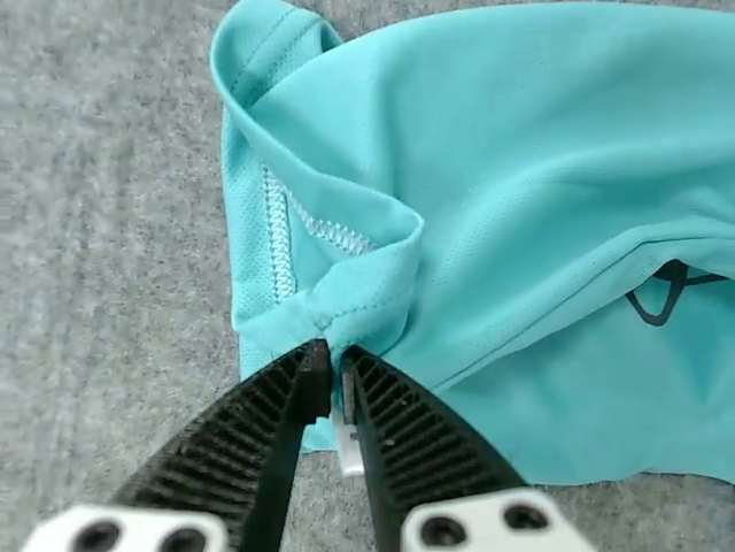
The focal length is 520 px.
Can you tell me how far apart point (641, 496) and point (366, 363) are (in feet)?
0.425

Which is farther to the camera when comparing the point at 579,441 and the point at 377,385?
the point at 579,441

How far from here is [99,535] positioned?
7.2 cm

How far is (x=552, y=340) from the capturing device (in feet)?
0.546

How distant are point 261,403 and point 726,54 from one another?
0.156 m

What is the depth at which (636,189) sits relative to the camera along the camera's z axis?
15.1 cm

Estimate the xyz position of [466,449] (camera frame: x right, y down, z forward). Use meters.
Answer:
(0.020, 0.031, 0.091)

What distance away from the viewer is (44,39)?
6.67 inches

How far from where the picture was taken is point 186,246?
17.5 centimetres

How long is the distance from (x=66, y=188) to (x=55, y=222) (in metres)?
0.012

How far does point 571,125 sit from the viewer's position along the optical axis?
5.98 inches

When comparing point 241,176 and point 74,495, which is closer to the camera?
point 241,176

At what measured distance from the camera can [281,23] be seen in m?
0.155

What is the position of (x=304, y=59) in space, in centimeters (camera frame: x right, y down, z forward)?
(-1.5, -6.4, 15.8)

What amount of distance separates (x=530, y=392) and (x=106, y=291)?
0.143 meters

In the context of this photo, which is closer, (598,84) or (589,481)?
(598,84)

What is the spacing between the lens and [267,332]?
154 mm
